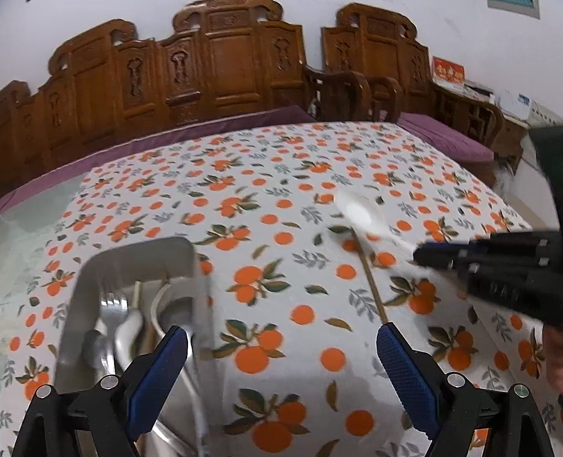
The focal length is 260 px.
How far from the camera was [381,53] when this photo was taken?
1.137 meters

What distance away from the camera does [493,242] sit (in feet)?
0.520

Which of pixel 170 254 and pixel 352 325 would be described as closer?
pixel 352 325

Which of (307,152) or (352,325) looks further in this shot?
(307,152)

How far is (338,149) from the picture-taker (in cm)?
50.2

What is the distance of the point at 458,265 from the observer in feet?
0.478

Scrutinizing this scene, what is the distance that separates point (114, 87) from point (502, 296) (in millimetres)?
1432

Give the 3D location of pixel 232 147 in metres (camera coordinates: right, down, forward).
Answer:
(-0.102, -0.169, 0.521)

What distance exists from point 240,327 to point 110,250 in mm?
144

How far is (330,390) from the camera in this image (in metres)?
0.165

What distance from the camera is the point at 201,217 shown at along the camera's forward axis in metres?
0.334

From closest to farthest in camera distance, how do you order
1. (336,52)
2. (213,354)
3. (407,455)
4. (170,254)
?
(407,455), (213,354), (170,254), (336,52)

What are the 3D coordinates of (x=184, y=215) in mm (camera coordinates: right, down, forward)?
(-130, -20, 337)

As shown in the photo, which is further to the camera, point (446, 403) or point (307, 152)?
point (307, 152)

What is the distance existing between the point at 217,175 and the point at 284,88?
932 millimetres

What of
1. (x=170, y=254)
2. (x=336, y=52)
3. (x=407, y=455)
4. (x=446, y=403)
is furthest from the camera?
(x=336, y=52)

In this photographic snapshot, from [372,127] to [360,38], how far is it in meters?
0.897

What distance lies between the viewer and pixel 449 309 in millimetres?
213

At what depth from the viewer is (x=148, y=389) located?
0.067 m

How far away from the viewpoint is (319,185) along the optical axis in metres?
0.390

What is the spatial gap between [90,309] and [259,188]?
0.909 ft

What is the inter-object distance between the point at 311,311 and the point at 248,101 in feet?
3.752

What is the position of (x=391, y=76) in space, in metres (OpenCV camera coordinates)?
(0.607, -0.876, 1.203)
